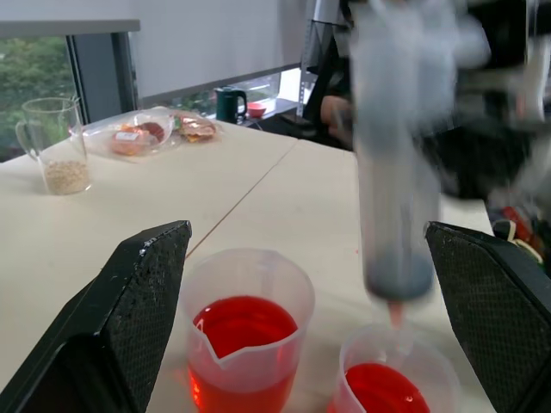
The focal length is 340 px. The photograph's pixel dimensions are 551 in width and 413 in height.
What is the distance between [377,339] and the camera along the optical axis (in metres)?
0.252

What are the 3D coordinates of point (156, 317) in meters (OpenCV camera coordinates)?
(-0.026, 0.024, 0.075)

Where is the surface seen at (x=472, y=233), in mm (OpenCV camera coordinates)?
(47, 6, 81)

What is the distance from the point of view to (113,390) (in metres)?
0.061

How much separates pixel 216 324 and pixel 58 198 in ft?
1.142

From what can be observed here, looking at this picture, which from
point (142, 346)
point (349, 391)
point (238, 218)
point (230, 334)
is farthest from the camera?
point (238, 218)

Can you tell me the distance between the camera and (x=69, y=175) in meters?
0.476

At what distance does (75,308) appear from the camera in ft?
0.197

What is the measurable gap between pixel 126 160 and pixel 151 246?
0.572m

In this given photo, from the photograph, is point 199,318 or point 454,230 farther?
point 199,318

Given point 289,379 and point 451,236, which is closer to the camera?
point 451,236

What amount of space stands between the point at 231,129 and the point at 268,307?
57.5 cm

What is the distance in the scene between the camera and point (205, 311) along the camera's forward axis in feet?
0.891

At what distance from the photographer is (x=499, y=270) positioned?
0.068 metres

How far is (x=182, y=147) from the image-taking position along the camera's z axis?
2.184 ft

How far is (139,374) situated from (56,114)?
0.486m

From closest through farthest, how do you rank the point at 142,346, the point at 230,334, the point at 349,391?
the point at 142,346, the point at 349,391, the point at 230,334

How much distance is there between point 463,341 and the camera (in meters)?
0.082

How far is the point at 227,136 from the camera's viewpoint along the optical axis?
29.23 inches

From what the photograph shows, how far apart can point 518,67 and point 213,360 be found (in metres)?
0.239

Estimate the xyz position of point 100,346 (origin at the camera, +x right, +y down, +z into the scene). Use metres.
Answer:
(-0.029, 0.023, 0.056)

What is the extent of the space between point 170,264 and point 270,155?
24.19 inches

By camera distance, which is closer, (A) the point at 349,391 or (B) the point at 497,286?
(B) the point at 497,286
